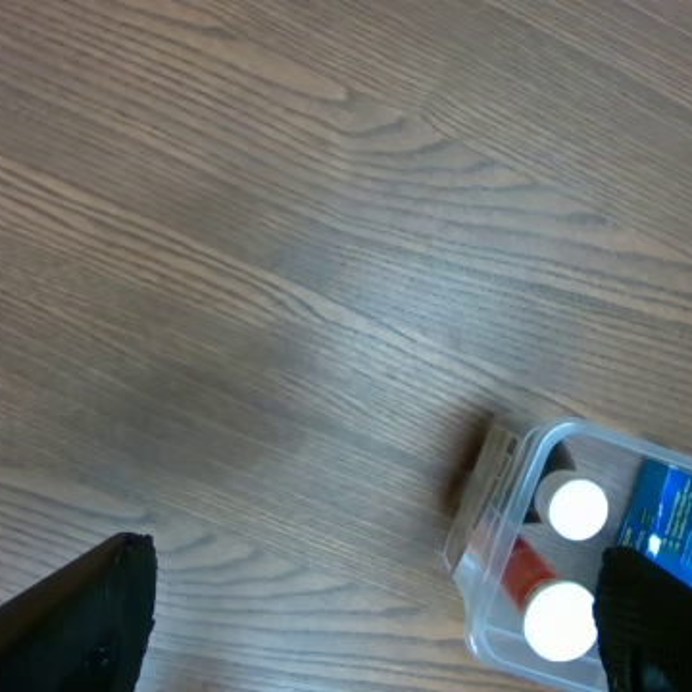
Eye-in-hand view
### Say whether the arm needs to shift left or right to align with the white cap at (x=573, y=512). Answer in a sentence.
Aligning the TCP with the white cap at (x=573, y=512) requires a shift to the right.

### In a straight line, how far is the container at (x=496, y=483) from the fingertips? Answer in a sentence.
The container at (x=496, y=483) lies roughly 259 mm from the fingertips.

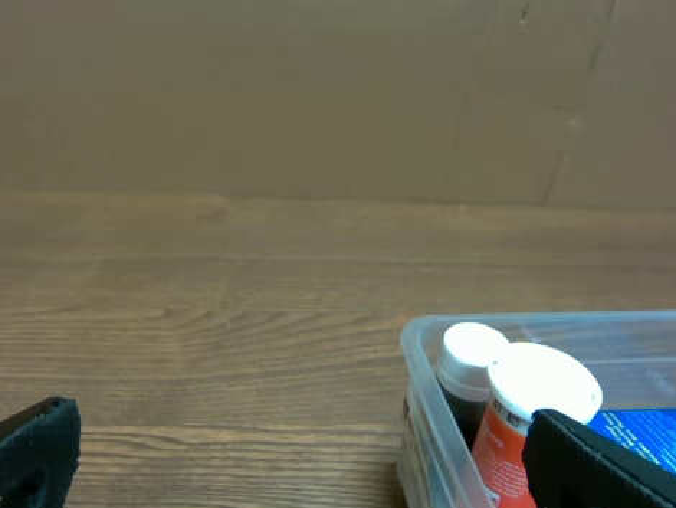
### Say whether the arm needs to shift left or right to align with the container at (x=665, y=357). Answer in a sentence.
Aligning the TCP with the container at (x=665, y=357) requires a shift to the right.

### In a straight line, how far is the white cap at (x=473, y=340) from the fingertips? Answer in a sentence.
The white cap at (x=473, y=340) lies roughly 134 mm from the fingertips.

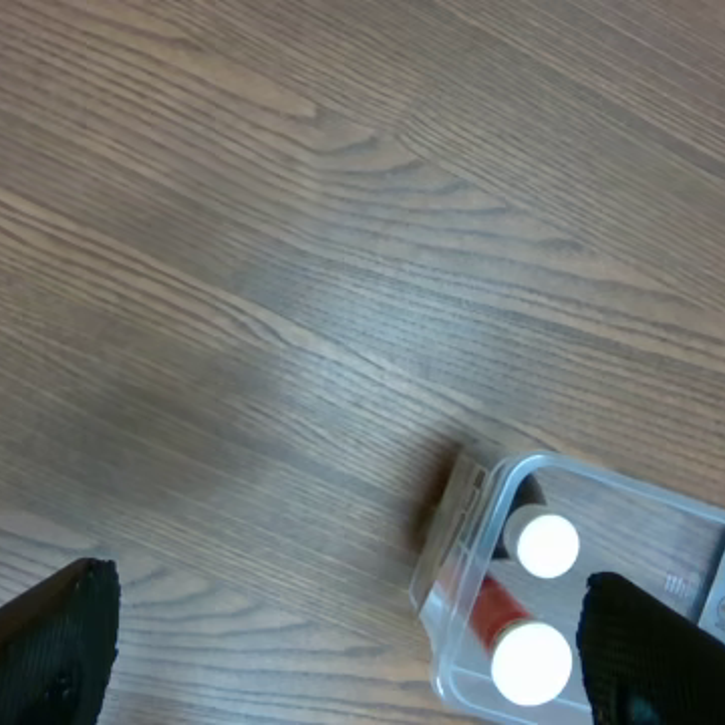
### Say whether the arm needs to shift left or right to align with the white cap at (x=548, y=544). Answer in a sentence.
Aligning the TCP with the white cap at (x=548, y=544) requires a shift to the right.

### In a straight line, how far is the container at (x=659, y=536) from the fingertips? Answer in a sentence.
The container at (x=659, y=536) lies roughly 406 mm from the fingertips.

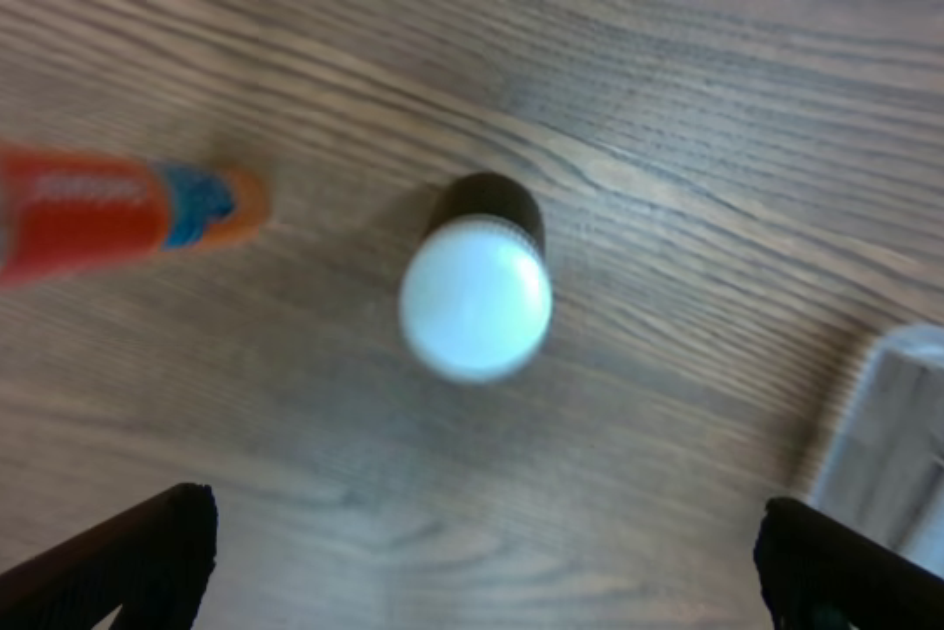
### In a straight line, how far is the white cap at (x=476, y=289) from the fingertips? Answer in a sentence.
The white cap at (x=476, y=289) lies roughly 40 mm from the fingertips.

